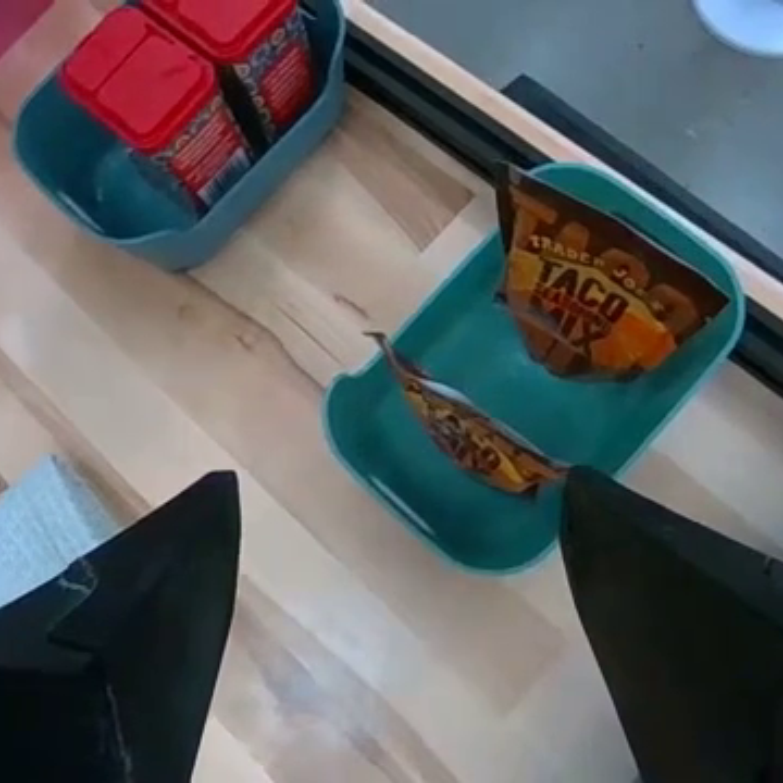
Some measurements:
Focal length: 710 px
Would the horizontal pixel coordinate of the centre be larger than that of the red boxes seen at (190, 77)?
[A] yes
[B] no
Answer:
A
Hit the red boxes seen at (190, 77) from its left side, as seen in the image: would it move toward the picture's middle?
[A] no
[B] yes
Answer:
B
